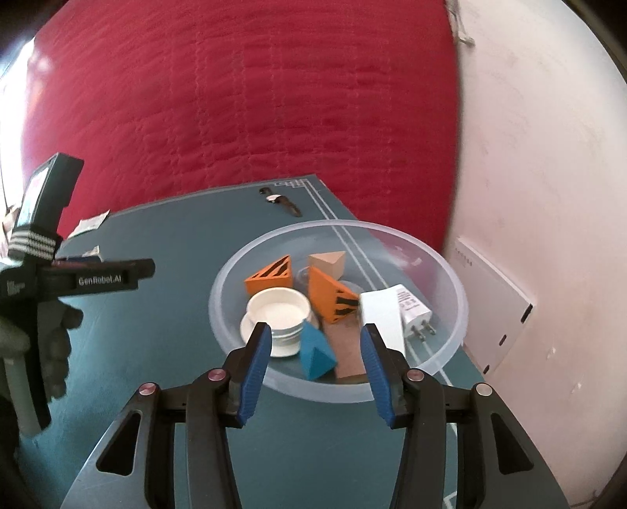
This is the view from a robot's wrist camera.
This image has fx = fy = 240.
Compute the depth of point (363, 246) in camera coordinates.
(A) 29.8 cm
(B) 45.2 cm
A
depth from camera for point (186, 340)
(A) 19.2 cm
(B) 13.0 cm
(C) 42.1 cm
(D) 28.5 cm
A
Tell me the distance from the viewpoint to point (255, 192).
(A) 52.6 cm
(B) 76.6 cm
A
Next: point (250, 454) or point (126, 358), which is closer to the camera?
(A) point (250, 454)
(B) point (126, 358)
A
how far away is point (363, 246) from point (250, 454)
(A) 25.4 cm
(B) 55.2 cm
A
